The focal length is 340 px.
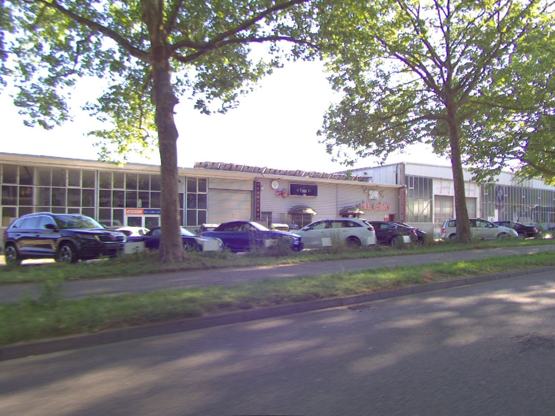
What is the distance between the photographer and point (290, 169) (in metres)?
30.3

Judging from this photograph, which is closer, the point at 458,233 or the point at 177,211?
the point at 177,211

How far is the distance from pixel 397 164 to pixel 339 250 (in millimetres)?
28425

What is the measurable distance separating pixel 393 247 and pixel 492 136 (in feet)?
65.1

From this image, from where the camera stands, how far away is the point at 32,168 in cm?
1963

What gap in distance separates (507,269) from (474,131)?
17608mm

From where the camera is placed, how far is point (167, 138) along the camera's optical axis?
8.97m

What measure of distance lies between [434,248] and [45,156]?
21.4 meters

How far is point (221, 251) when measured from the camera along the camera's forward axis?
10302 millimetres

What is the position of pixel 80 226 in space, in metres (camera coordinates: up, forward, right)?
(-0.51, 9.79, -5.74)

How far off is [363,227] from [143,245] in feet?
29.9

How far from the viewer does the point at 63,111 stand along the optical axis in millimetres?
13490

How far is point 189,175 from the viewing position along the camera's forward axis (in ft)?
86.4

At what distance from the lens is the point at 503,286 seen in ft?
23.7

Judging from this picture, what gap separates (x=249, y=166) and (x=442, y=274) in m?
21.5

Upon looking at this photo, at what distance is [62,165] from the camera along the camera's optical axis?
836 inches

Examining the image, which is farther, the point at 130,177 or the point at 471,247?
the point at 130,177

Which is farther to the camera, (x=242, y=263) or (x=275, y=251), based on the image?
(x=275, y=251)

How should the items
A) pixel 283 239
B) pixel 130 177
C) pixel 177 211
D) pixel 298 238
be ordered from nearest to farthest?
pixel 177 211, pixel 283 239, pixel 298 238, pixel 130 177

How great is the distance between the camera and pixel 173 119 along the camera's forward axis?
9.16 metres

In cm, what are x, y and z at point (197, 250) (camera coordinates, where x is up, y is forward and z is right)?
(-115, 957, -226)

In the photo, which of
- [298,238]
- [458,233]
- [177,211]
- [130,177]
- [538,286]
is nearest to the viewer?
[538,286]

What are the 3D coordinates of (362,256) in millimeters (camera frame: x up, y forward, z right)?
(-1432, 10524, 2592)
